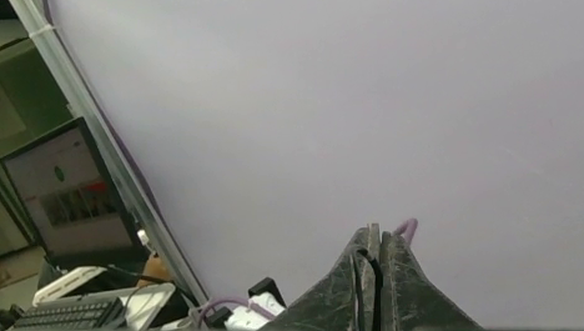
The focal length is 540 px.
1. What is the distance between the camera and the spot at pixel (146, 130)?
Roughly 887 mm
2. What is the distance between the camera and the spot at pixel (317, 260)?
Roughly 900 mm
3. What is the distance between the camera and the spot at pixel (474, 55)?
Roughly 755 mm
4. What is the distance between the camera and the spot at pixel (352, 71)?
Roughly 798 mm
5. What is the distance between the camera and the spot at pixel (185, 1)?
Roughly 816 mm
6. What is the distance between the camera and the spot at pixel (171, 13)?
Roughly 825 mm
